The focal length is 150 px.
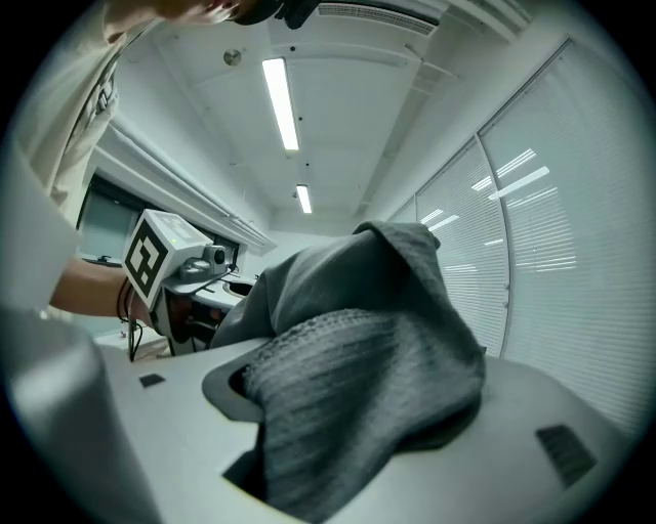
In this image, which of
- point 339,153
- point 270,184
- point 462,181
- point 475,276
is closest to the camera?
point 475,276

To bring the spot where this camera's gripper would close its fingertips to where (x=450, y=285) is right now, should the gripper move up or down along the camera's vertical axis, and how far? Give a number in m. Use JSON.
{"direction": "down", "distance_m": 0.160}

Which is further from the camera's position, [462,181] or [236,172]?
[236,172]

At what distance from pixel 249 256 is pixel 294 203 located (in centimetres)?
205.2

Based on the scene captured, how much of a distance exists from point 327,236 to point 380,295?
485.4 cm

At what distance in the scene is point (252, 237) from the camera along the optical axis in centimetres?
374.5

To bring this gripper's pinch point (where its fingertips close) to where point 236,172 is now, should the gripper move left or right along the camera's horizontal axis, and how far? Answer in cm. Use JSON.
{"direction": "left", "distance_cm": 197.6}

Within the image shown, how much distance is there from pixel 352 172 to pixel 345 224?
2050mm

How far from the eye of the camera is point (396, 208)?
2.424m

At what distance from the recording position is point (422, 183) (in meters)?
1.617

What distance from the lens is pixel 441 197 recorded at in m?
1.327

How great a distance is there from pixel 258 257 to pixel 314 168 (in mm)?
3049

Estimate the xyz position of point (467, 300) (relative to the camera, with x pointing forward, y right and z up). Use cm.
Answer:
(91.7, 101.2, -29.9)

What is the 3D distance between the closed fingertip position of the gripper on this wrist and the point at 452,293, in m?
1.433

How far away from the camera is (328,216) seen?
4952 mm

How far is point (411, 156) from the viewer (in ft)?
6.234

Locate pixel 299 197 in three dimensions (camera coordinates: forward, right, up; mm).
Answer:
(3162, -694, 1370)

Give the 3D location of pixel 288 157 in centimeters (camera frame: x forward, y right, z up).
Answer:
(252.6, -81.3, 193.7)

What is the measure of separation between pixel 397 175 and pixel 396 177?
0.043 metres

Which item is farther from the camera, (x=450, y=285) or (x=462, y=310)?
(x=450, y=285)

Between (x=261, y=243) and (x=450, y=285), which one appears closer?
(x=450, y=285)

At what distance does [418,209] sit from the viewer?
1.766 meters

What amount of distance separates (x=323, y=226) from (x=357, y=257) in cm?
495.5

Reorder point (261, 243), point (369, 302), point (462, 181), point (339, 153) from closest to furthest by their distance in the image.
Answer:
point (369, 302) < point (462, 181) < point (339, 153) < point (261, 243)

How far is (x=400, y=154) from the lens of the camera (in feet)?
7.524

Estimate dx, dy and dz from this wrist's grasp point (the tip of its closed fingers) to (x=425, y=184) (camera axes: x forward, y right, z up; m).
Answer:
(1.476, 1.131, 0.962)

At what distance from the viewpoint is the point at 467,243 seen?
0.981m
